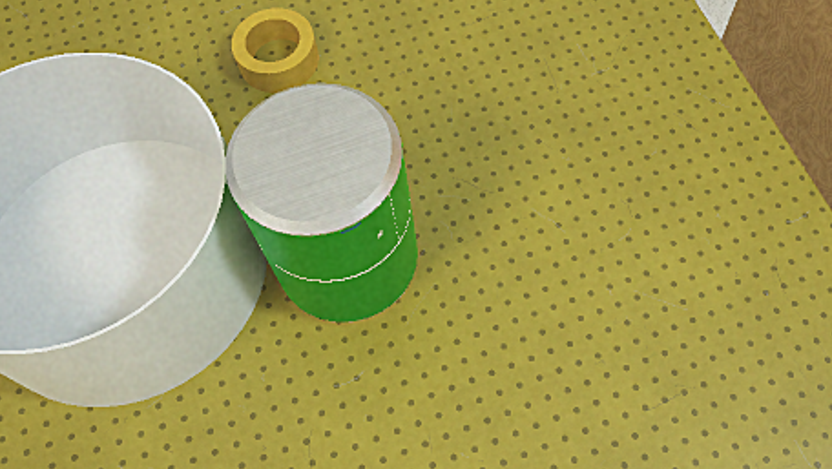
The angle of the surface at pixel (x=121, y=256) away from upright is 90°.
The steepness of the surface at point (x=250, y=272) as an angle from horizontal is 90°.
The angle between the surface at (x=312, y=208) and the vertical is 90°.
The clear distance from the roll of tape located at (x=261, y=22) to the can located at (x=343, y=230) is 80 mm.
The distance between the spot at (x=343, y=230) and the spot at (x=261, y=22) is 212 mm.
